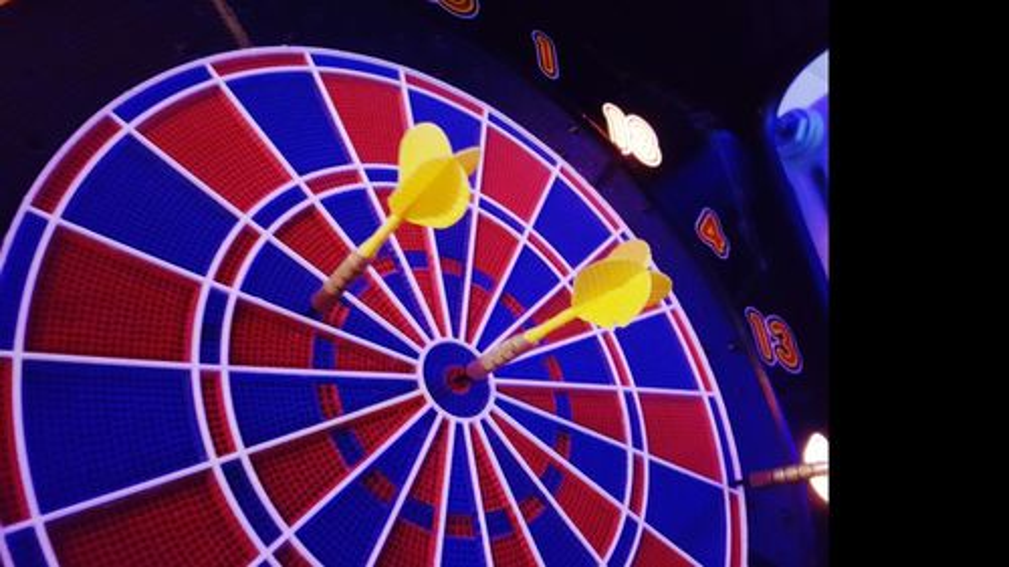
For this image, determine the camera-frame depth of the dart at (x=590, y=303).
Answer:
Roughly 17.1in.
